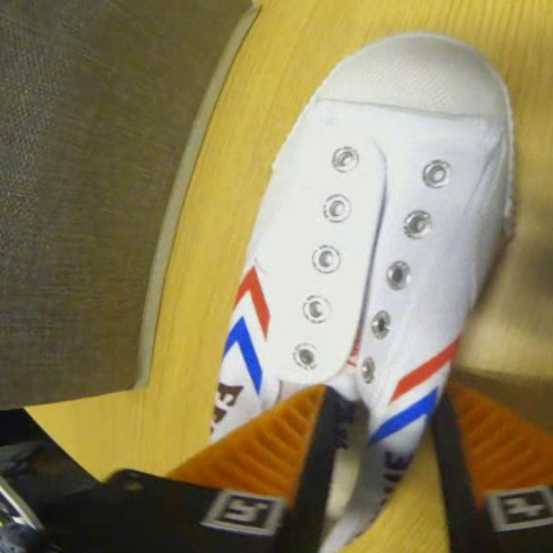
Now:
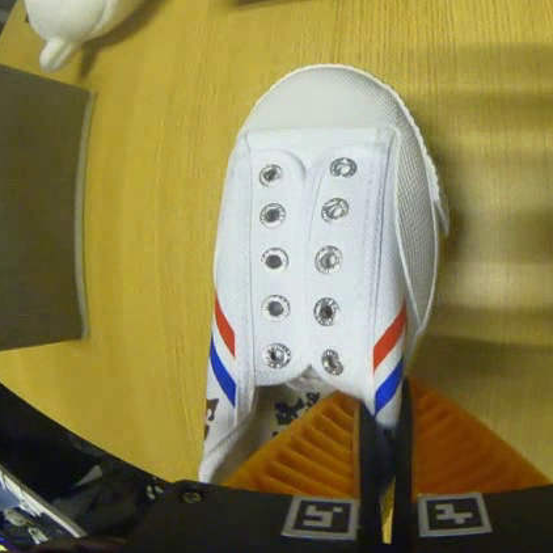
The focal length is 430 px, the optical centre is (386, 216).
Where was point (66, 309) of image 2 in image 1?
[120, 354]
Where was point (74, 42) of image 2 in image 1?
out of view
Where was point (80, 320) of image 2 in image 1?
[138, 364]
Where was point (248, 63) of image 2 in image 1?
out of view
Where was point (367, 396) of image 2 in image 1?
moved
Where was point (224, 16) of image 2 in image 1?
out of view
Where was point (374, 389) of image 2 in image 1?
moved
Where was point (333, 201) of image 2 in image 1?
moved
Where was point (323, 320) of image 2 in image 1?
moved
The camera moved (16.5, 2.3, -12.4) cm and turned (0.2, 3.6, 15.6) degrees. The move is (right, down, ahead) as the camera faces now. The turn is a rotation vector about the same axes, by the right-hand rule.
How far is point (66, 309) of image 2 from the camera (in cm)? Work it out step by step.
Match in image 1: (120, 354)
Lens distortion: too large to triangulate
Depth by eye ≈ 30.5 cm
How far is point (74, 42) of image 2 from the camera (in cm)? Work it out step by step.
Match in image 1: out of view, so can't triangulate
Depth by eye ≈ 30.6 cm
